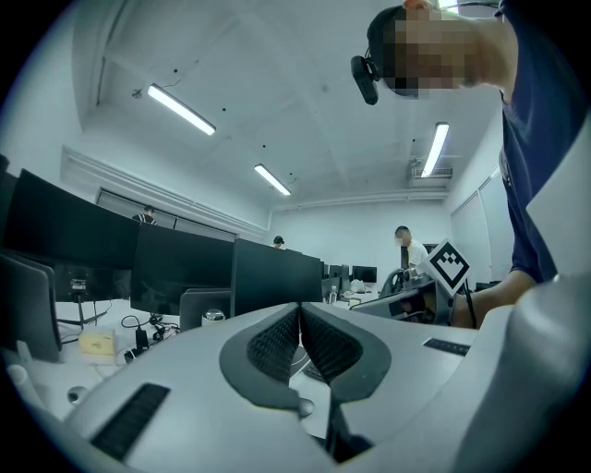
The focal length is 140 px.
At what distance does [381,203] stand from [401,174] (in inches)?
35.66

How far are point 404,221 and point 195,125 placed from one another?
4466 millimetres

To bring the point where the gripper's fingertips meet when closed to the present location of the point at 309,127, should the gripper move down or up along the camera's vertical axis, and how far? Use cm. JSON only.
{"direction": "up", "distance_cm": 199.3}

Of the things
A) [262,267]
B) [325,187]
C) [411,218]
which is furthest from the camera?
[325,187]

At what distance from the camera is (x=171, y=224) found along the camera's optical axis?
2.46 m

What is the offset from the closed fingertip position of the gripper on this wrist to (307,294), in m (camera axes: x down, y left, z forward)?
(0.199, -0.041, 0.460)

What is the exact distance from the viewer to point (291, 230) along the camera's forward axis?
4126 mm

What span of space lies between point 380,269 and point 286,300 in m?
3.16

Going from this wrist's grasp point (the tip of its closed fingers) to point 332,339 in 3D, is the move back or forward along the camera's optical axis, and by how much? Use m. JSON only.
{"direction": "back", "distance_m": 0.040}

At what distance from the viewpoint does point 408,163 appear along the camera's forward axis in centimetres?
244.0

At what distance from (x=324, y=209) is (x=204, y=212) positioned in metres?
3.05

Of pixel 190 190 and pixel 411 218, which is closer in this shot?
pixel 190 190

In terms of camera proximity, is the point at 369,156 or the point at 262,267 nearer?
the point at 262,267

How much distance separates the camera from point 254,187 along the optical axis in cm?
408.2

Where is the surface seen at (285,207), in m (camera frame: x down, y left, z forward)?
(-0.867, 0.300, 4.249)

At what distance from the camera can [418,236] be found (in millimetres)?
2613

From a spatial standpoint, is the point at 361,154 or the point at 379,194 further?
the point at 379,194

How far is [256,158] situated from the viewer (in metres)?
2.93

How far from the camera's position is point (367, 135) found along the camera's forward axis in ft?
6.85

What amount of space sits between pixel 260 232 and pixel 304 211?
1.50 metres

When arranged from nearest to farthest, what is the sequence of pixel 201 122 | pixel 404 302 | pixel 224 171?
pixel 404 302, pixel 201 122, pixel 224 171

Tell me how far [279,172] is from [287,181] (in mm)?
408

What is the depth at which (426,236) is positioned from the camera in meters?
2.53

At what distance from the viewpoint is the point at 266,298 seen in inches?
14.60

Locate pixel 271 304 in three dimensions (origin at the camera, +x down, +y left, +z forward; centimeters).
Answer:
(20.2, 7.2, 38.1)

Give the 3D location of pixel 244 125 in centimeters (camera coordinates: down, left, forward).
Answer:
(-203.5, 94.3, 209.5)

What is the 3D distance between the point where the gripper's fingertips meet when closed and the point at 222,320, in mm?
392
